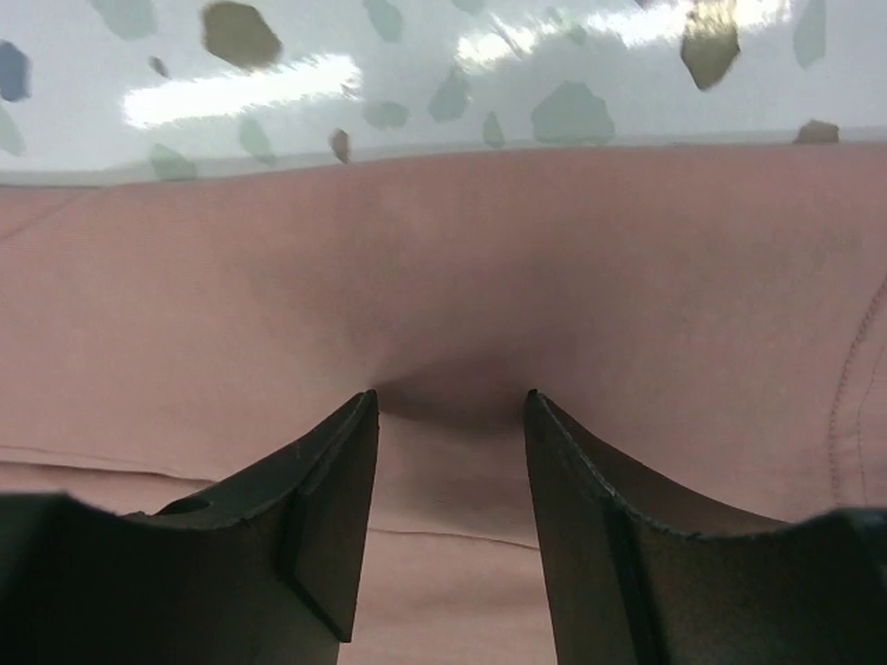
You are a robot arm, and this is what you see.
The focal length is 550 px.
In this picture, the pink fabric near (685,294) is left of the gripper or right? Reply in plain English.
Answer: Relative to the end effector, the pink fabric near (685,294) falls on the right.
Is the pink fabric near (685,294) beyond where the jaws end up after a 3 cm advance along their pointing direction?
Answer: No
